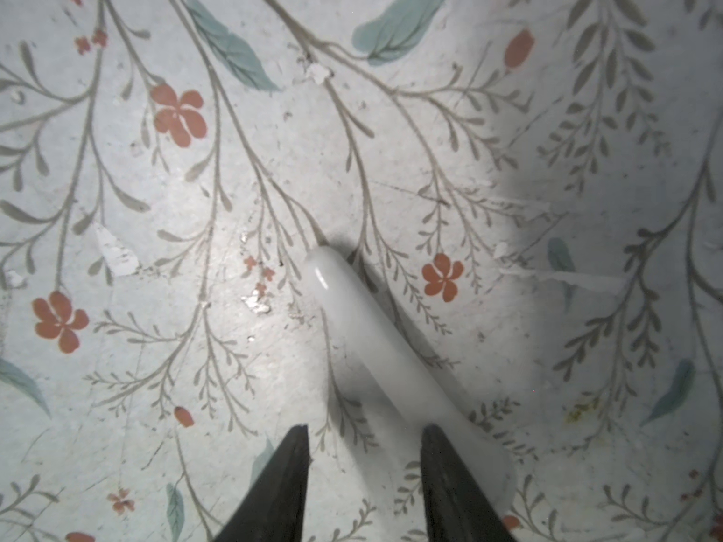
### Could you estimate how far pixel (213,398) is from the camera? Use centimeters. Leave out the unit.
11.1

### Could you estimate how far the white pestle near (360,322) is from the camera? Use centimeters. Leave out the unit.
9.7

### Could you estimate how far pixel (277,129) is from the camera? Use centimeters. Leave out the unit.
8.8

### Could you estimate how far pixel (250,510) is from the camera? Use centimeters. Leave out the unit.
6.4

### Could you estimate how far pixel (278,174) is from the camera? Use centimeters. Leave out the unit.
9.1

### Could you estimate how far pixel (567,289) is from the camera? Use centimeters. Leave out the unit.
10.2

